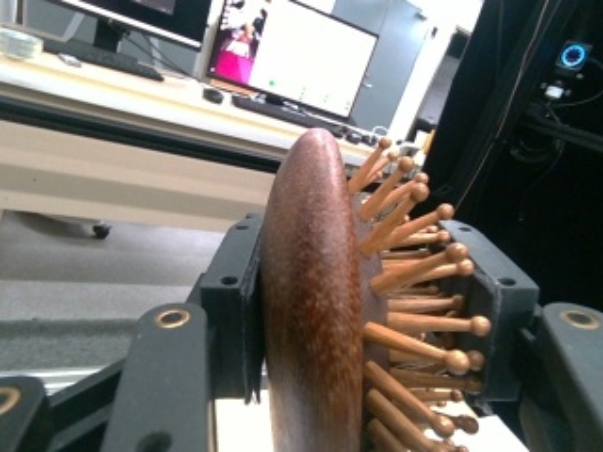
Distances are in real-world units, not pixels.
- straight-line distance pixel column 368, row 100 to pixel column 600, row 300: 3.870m
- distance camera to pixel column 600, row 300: 1.130m
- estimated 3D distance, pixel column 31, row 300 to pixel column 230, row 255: 1.483m
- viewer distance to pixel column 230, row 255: 0.092m
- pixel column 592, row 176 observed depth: 1.162m
